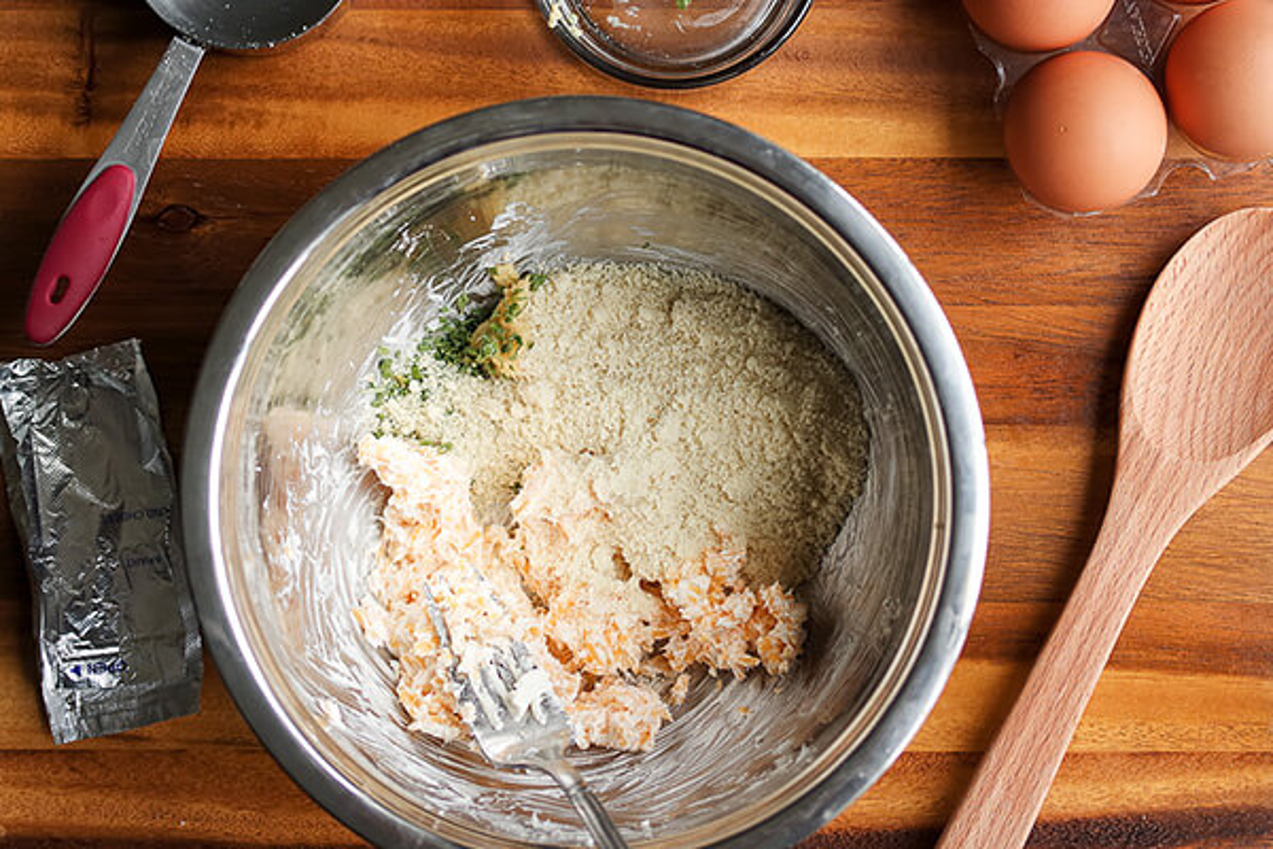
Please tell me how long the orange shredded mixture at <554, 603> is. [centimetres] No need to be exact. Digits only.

12

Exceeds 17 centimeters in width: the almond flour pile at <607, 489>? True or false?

False

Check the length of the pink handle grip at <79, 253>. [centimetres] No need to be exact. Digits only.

5

